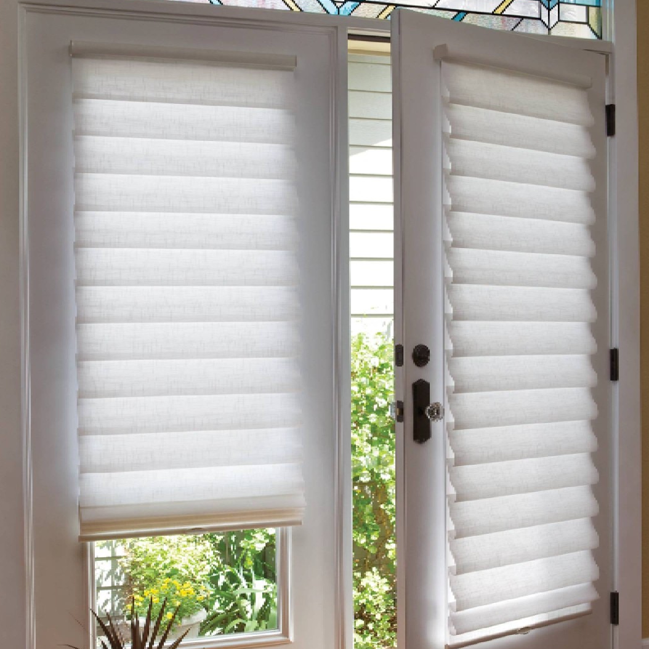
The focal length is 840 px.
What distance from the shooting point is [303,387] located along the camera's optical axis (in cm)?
255

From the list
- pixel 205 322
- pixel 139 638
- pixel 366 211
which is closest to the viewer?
pixel 139 638

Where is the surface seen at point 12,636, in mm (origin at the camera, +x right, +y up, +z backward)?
(-854, -856, -2256)

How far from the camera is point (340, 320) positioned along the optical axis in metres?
2.58

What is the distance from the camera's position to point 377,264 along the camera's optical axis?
10.7 feet

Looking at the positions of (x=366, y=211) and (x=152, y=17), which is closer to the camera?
(x=152, y=17)

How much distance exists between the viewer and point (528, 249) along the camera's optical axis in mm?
2592

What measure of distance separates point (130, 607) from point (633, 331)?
6.05ft

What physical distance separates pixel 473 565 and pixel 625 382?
0.85 metres

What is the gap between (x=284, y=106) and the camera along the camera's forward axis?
2529 millimetres

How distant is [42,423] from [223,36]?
125 cm

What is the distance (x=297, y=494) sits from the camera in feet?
8.20

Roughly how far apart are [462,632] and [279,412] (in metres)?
0.83

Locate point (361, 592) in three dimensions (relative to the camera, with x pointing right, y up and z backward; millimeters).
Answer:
(149, -1091, -3384)

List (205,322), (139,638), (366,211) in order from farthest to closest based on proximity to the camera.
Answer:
1. (366,211)
2. (205,322)
3. (139,638)

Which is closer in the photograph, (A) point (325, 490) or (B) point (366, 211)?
(A) point (325, 490)

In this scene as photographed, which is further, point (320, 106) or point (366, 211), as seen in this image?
point (366, 211)

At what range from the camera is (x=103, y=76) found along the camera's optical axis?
7.83 feet

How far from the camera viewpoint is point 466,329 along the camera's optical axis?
2.48 metres

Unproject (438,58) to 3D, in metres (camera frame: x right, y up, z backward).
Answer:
(0.33, 0.77, -2.44)

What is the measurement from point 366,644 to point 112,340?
5.61ft

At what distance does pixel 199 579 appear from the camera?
250 cm

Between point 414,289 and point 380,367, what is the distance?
1.14 meters
